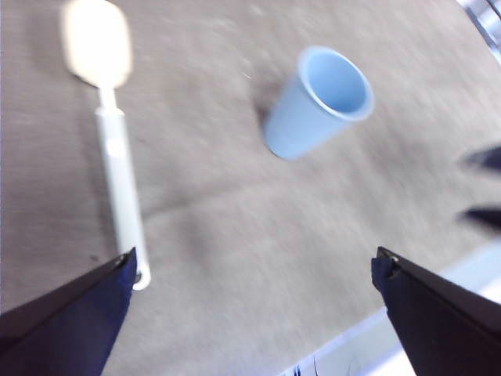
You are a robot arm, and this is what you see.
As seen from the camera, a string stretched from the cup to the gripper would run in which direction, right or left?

left

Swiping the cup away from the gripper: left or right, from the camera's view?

right

